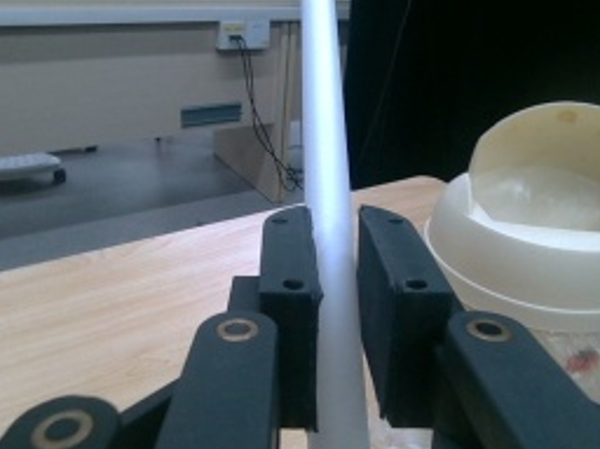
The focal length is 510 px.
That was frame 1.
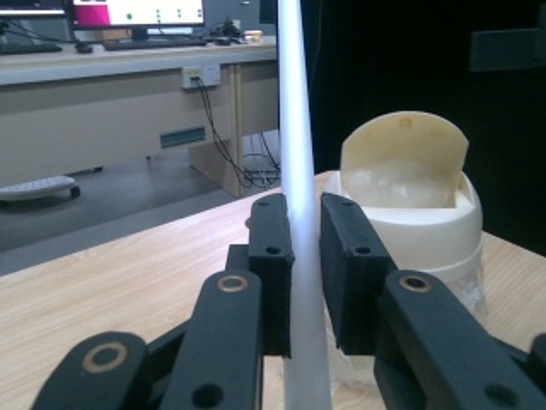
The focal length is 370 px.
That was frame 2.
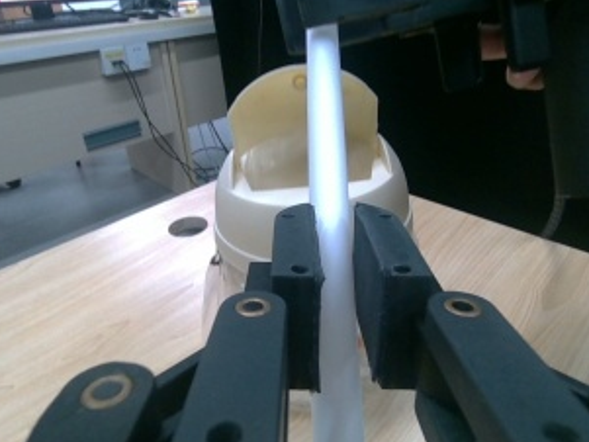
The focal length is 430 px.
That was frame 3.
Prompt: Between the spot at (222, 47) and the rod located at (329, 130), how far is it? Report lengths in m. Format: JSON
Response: {"value_m": 1.488}

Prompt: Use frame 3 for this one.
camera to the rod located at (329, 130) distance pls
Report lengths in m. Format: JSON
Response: {"value_m": 0.117}

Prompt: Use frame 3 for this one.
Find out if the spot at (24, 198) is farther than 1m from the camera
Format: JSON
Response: {"value": true}

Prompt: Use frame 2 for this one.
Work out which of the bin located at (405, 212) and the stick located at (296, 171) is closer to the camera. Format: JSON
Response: {"value": "stick"}

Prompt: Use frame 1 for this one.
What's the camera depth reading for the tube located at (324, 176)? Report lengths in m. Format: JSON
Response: {"value_m": 0.103}

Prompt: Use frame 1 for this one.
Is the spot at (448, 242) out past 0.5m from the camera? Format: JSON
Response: {"value": false}

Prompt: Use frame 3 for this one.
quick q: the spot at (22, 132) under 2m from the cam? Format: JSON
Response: {"value": true}

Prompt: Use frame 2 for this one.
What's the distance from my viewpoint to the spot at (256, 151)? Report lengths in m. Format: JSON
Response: {"value_m": 2.013}

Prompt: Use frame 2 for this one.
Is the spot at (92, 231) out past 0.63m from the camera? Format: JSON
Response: {"value": true}

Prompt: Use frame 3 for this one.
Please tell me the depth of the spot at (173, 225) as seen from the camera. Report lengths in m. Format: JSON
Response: {"value_m": 0.540}

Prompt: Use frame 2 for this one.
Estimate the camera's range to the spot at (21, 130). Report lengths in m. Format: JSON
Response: {"value_m": 1.240}

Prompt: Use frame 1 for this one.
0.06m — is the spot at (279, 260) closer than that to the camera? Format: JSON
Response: {"value": false}

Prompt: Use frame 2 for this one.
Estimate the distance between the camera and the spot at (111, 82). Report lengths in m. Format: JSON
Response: {"value_m": 1.346}

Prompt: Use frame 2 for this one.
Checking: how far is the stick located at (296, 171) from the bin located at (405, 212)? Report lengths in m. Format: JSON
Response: {"value_m": 0.187}

